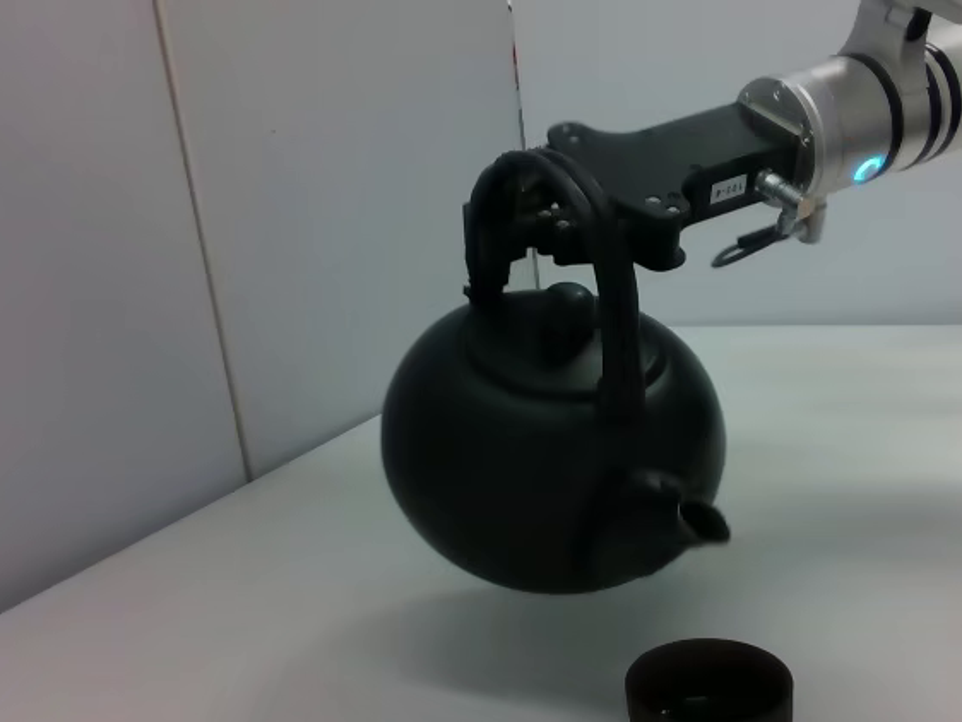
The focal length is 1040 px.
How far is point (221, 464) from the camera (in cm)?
64.0
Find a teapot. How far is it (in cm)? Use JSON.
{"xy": [552, 454], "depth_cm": 32.9}
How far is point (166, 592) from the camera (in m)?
0.51
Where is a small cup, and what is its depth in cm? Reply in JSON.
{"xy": [711, 707], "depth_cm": 34.6}
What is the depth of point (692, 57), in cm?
84.6
